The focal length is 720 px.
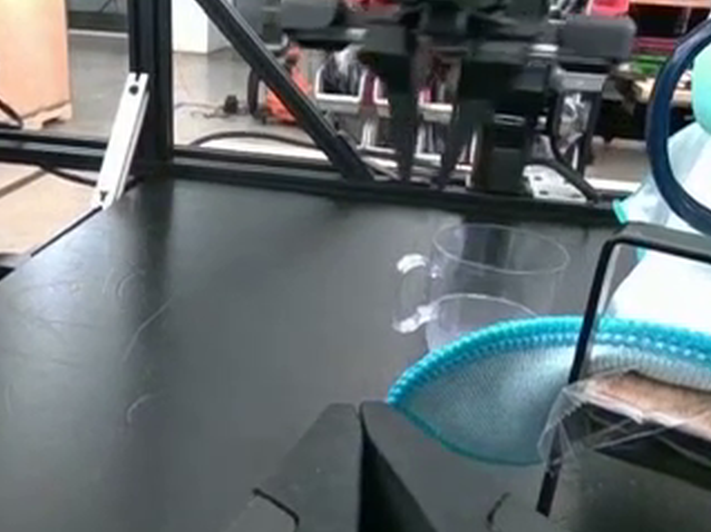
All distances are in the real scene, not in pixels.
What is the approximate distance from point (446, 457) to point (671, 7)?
377.6 cm

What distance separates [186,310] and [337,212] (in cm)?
25.1

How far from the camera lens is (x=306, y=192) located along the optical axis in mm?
743

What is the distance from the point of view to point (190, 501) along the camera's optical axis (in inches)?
12.27

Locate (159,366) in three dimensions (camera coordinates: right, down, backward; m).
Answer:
(-0.116, 0.059, -0.413)

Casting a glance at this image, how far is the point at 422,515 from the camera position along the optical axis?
0.227 ft

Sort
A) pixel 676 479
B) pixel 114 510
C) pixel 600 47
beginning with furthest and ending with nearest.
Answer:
pixel 600 47, pixel 114 510, pixel 676 479

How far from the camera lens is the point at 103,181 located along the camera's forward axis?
0.67 metres

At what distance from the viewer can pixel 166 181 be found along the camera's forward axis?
0.74 meters

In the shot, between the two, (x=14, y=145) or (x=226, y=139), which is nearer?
(x=14, y=145)

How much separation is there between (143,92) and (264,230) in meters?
0.21

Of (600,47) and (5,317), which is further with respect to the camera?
(5,317)

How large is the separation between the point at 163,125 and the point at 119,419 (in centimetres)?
45.4

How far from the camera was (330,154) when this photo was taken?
2.432 feet

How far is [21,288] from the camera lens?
485 mm

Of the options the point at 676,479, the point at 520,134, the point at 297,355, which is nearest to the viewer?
the point at 676,479

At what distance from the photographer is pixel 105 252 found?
1.825 ft

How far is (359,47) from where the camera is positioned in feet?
1.30

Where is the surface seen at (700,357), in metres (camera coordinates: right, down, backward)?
(0.065, 0.018, -0.142)

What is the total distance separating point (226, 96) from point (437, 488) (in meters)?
3.55

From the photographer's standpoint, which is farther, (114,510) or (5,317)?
(5,317)

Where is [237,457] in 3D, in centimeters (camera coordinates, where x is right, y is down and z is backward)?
(-5.8, 9.4, -34.4)

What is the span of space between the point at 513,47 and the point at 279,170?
0.40m
